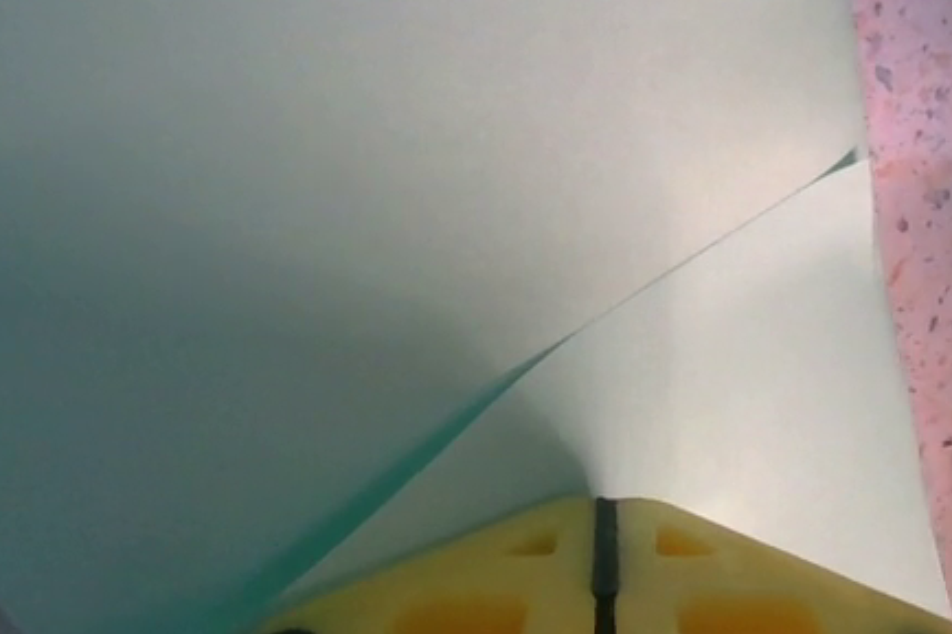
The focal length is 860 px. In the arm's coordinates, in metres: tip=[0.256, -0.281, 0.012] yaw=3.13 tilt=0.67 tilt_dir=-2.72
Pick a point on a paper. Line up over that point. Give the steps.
Paper: pixel (343, 42)
Going straight down, the gripper lands at: (591, 531)
Gap right in the picture ~ -0.025 m
Gap up in the picture ~ 0.054 m
Picture right, in the arm's axes = (cos(yaw), sin(yaw)) = (cos(3.13), sin(3.13)) = (-1.000, 0.012)
Picture up, in the arm's axes = (-sin(yaw), cos(yaw)) = (-0.012, -1.000)
Move = gap right * picture right + gap up * picture up = -0.025 * (-1.000, 0.012) + 0.054 * (-0.012, -1.000) = (0.024, -0.054) m
Goal = tip + move = (0.256, -0.281) + (0.024, -0.054) = (0.280, -0.335) m
Length of the move = sqrt(0.024**2 + (-0.054)**2) = 0.059 m
Lined up to begin with (within 0.02 m)? 0.059 >= 0.02, so no
